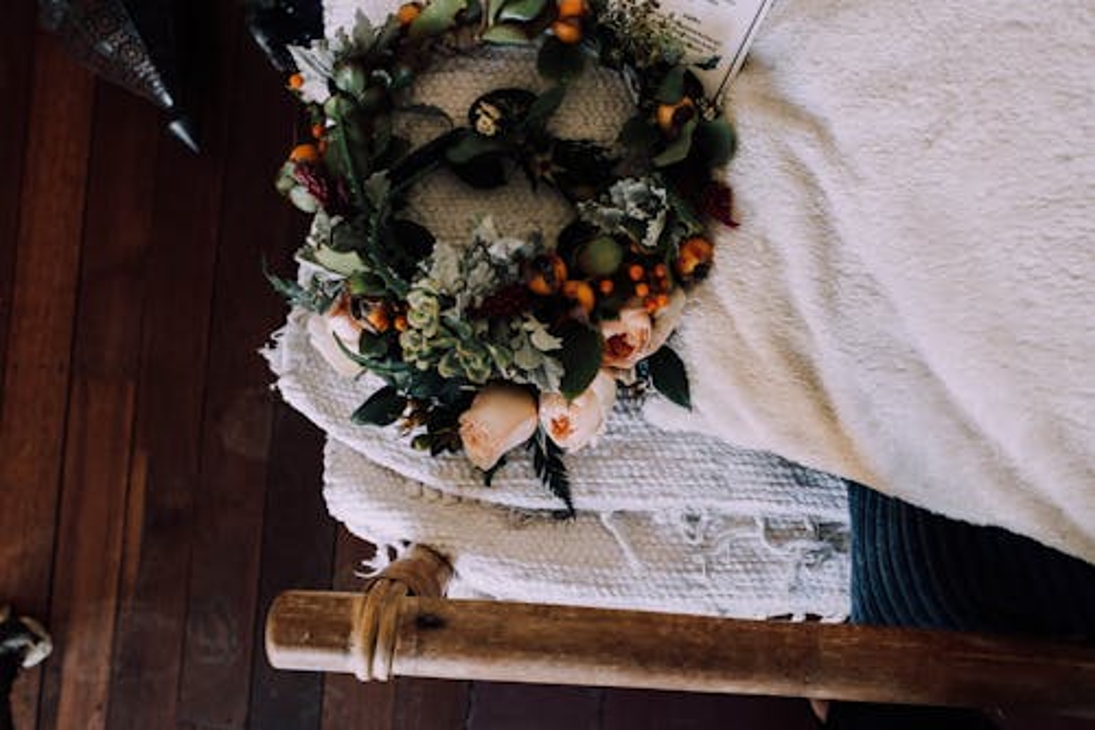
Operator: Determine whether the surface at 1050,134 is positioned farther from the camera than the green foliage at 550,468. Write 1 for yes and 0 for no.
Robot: 0
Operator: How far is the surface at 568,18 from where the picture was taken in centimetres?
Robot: 102.8 centimetres
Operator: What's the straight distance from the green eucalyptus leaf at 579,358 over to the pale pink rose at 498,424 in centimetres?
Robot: 7.9 centimetres
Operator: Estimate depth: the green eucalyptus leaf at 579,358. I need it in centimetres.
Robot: 103.0 centimetres
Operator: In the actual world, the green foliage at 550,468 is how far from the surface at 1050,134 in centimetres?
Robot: 43.0 centimetres
